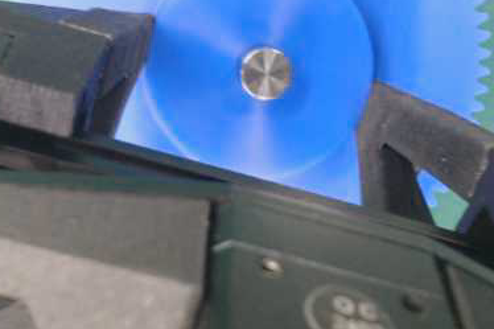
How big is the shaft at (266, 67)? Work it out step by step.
Physical size: about 1.1 cm
Edges: (266, 46), (266, 101)
Size in pixels = 101 - 46 = 55 px
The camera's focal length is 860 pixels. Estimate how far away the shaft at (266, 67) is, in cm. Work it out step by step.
Depth = focal length * physical size / size in pixels = 860 * 1.1 / 55 = 17.2 cm
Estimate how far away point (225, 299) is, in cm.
8.7
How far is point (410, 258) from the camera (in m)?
0.102
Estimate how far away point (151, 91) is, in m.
0.179
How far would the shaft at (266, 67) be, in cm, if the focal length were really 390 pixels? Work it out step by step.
Depth = focal length * physical size / size in pixels = 390 * 1.1 / 55 = 7.8 cm
